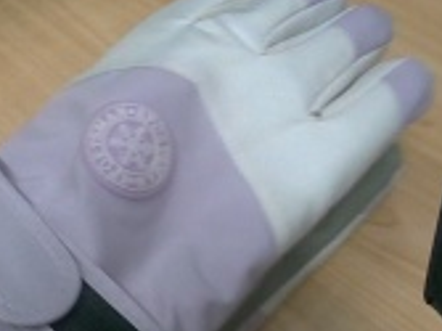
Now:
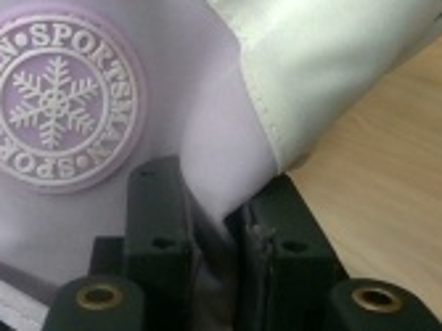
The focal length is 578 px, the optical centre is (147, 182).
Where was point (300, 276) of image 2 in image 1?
on the gripper
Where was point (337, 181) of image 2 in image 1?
out of view
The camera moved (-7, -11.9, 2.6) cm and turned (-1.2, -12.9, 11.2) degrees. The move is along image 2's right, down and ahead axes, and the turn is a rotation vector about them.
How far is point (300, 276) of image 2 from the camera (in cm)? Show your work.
Same point in image 1: it moves with the camera, so can't triangulate
Depth ≈ 7.5 cm
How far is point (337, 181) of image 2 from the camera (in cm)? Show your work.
Same point in image 1: out of view, so can't triangulate
Depth ≈ 30.9 cm
